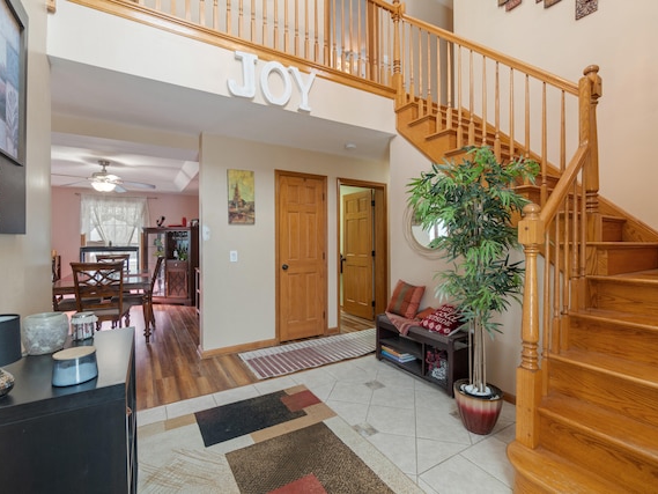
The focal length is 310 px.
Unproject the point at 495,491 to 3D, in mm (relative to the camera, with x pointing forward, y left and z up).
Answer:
(1533, -827, -1209)

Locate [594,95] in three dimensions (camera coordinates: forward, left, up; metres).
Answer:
(2.05, -1.78, 1.01)

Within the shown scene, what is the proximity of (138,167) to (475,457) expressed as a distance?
6.18 m

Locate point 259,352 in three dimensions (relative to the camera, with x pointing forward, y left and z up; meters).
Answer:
(3.58, 0.78, -1.19)

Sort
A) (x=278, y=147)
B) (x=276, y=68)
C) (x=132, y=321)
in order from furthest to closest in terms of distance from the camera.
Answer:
(x=132, y=321) → (x=278, y=147) → (x=276, y=68)

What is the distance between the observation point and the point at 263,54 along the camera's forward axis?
2.57 metres

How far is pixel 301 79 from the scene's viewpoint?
2705 millimetres

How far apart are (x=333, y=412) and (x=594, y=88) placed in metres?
2.85

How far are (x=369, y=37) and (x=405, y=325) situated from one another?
367 centimetres

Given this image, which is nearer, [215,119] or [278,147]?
[215,119]

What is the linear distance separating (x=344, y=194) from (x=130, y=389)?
14.8 ft

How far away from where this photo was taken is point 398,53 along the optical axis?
3.25m

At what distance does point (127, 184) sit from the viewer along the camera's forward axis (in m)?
6.84

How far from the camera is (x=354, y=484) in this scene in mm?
1598

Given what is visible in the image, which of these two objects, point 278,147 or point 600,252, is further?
point 278,147

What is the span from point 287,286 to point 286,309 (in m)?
0.29

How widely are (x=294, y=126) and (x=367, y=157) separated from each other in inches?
63.3

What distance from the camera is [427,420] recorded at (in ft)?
7.05

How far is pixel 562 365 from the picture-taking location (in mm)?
1619

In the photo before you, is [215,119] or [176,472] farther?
[215,119]

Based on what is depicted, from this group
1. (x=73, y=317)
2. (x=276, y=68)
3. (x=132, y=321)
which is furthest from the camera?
(x=132, y=321)

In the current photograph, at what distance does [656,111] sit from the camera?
244cm

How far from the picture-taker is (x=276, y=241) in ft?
12.6
